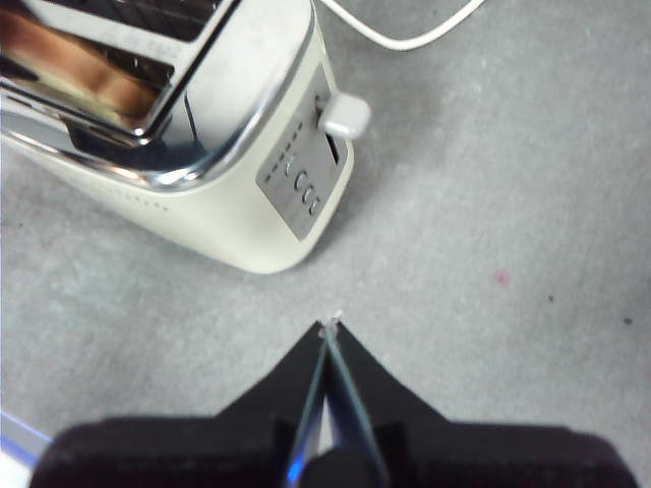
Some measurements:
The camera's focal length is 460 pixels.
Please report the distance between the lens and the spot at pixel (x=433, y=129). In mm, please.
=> Approx. 416 millimetres.
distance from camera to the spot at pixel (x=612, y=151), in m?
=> Approx. 0.379 metres.
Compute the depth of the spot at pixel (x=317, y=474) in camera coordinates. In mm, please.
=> Approx. 63 millimetres.
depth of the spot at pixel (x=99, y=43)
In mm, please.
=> Approx. 272 millimetres.
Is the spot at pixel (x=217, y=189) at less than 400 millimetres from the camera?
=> Yes.
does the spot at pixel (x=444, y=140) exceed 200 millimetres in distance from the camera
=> Yes.
